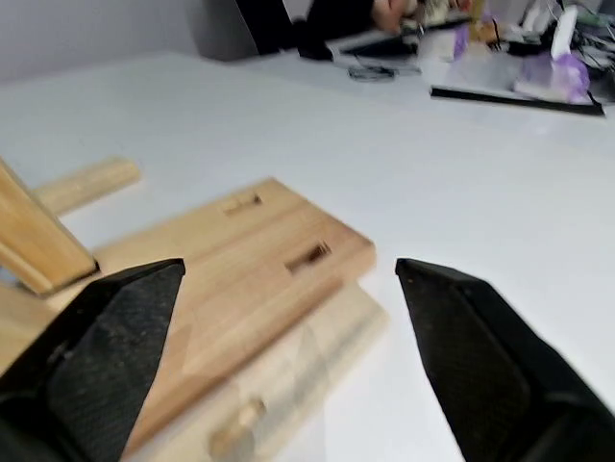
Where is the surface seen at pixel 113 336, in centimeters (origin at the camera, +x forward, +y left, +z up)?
(6.4, 4.1, -1.9)

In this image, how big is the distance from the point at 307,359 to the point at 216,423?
0.052 meters

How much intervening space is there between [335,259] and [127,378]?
0.483 ft

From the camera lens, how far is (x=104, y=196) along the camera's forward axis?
0.310 meters

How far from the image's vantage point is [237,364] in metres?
0.147

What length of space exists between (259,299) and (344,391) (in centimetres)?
7.0

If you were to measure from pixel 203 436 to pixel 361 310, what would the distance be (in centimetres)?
10.4

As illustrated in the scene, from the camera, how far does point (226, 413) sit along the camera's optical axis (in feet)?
0.445

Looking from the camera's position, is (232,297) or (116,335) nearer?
(116,335)

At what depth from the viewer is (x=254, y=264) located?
0.645 ft

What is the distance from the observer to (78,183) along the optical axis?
298 mm

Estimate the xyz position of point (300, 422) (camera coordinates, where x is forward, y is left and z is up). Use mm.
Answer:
(147, 1, -88)

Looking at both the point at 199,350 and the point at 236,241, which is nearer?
the point at 199,350

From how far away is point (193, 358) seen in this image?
150 millimetres

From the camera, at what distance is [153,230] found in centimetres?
22.3

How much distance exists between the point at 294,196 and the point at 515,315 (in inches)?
8.16

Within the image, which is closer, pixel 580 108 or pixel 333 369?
pixel 333 369

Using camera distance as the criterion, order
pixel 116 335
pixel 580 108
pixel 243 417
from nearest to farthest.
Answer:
pixel 116 335 → pixel 243 417 → pixel 580 108

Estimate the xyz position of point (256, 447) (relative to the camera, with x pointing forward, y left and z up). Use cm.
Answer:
(13.6, 2.2, -9.3)

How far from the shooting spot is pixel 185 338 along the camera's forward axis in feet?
0.519

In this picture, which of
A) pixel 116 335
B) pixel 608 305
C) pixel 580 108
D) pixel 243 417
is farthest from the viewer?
pixel 580 108

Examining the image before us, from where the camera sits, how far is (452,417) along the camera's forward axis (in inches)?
2.71

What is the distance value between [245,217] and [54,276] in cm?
12.8
